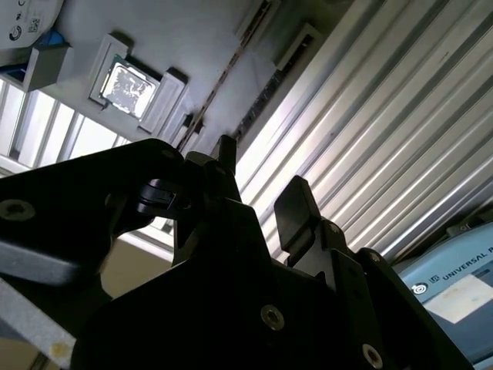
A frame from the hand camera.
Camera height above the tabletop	25 cm
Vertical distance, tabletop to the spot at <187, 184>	16 cm
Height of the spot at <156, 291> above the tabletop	21 cm
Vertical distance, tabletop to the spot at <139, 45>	0 cm
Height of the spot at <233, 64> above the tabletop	0 cm
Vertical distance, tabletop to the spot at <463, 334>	3 cm
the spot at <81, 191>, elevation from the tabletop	19 cm
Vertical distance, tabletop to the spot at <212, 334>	21 cm
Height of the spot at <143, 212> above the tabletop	17 cm
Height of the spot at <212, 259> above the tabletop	19 cm
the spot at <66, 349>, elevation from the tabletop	22 cm
